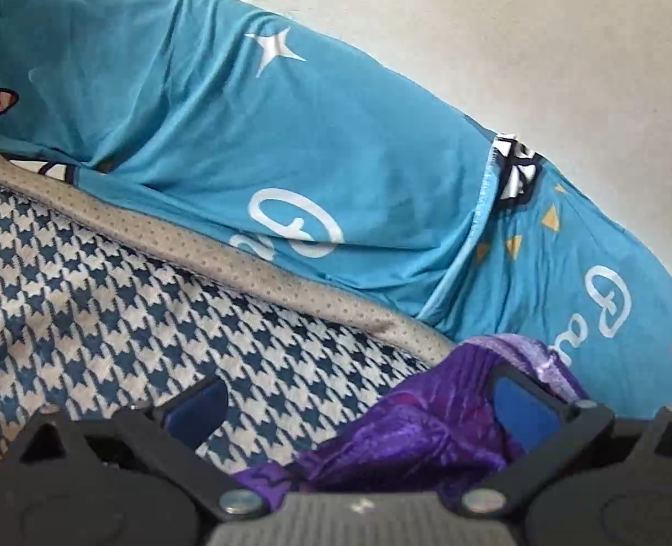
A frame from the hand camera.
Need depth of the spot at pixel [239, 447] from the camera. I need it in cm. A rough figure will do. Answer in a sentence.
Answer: From where the picture was taken, the spot at pixel [239, 447] is about 22 centimeters away.
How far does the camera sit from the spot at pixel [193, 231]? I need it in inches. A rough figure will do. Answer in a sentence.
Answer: Seen from the camera, the spot at pixel [193, 231] lies at a depth of 12 inches.
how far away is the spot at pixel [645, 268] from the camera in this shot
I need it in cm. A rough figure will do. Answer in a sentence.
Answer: The spot at pixel [645, 268] has a depth from the camera of 34 centimeters.
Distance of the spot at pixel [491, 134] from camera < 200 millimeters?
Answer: No.
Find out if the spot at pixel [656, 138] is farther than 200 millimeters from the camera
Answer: Yes.
